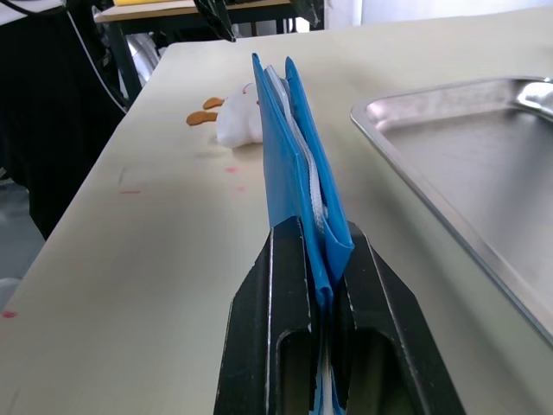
The estimated depth of the surface at x=366, y=206 from the camera is 9.0 inches.
Along the camera's viewing axis, the surface at x=176, y=265 is 7.7 inches out.
A straight line from the surface at x=419, y=123 to the surface at x=219, y=197 would be 7.9 inches long.
The camera's distance to the surface at x=168, y=233 comes out to 8.8 inches.
The range from the camera to the surface at x=117, y=148 is 13.0 inches.
The surface at x=219, y=197 appears at a camera distance of 9.9 inches.
From the look of it, the surface at x=419, y=123 is 12.4 inches from the camera.
